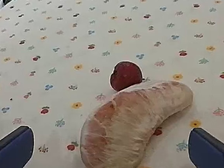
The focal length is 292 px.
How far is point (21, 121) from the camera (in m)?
0.219
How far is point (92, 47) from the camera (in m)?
0.286
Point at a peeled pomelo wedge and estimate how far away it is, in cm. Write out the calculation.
Pixel: (133, 127)
Edges: (107, 101), (149, 138)
Apparent size = √((149 − 107)² + (138 − 101)²) = 56 px
Physical size ≈ 3.6 cm
Depth = focal length × physical size ÷ apparent size = 292 × 3.6 ÷ 56 = 18.8 cm
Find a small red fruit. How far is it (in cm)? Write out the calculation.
Pixel: (125, 75)
Edges: (109, 80), (140, 68)
Apparent size = √((140 − 109)² + (80 − 68)²) = 33 px
Physical size ≈ 2.5 cm
Depth = focal length × physical size ÷ apparent size = 292 × 2.5 ÷ 33 = 22.1 cm
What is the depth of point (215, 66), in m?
0.228
